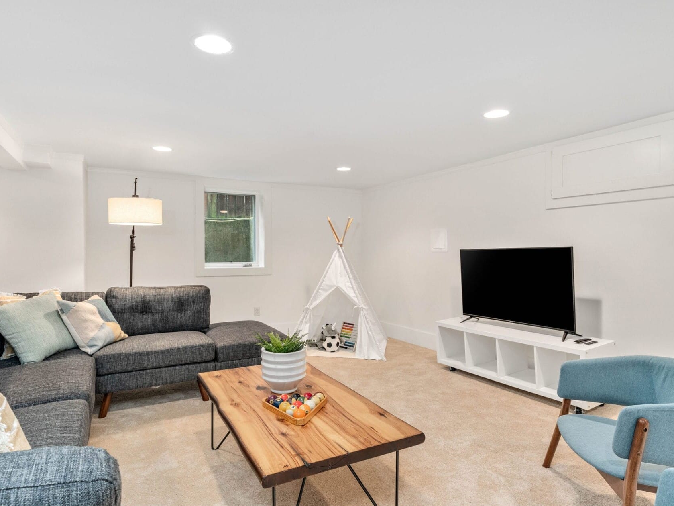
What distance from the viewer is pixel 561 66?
209 cm

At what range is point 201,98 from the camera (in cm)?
248

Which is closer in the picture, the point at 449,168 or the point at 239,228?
the point at 449,168

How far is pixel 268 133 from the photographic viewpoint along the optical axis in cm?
324

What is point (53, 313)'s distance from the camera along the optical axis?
2940mm

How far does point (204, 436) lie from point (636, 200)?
3466 mm

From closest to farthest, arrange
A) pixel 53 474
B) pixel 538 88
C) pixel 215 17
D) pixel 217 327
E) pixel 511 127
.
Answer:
pixel 53 474 < pixel 215 17 < pixel 538 88 < pixel 511 127 < pixel 217 327

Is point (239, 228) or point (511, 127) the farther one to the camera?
point (239, 228)

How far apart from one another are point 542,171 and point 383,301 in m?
2.76

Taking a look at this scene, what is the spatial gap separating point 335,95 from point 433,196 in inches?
105

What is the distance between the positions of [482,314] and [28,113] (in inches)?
155

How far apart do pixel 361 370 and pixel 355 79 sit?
2805 millimetres

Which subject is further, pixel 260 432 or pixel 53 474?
pixel 260 432

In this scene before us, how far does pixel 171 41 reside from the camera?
182 cm

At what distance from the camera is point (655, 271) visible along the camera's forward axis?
2965mm

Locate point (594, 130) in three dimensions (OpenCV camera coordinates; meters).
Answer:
(2.02, -0.96, 3.23)

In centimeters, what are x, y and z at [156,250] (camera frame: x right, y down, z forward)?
(-210, -3, 480)

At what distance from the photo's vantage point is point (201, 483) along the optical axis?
212cm

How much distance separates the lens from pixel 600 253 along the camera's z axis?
10.8ft

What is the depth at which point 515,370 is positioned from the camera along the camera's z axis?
12.0ft

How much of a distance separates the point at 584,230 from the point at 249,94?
2830 mm

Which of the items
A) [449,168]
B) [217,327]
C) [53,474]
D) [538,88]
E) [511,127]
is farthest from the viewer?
[449,168]

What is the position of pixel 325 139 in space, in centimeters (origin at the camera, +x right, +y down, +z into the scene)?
(-9, -93, 341)
